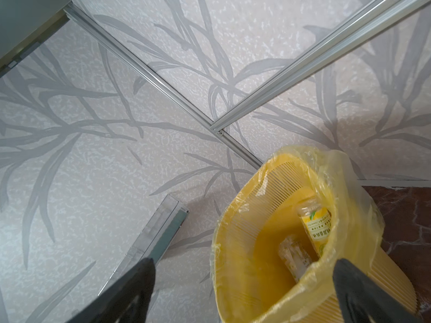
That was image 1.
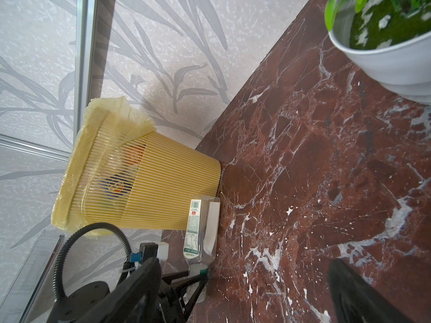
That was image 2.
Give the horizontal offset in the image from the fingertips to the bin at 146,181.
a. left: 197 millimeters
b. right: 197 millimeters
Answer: a
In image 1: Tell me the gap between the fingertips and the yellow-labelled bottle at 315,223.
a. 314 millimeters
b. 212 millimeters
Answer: a
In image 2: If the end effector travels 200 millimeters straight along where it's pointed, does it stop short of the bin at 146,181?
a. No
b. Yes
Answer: b
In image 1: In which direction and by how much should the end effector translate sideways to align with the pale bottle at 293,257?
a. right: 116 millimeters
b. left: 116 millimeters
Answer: a
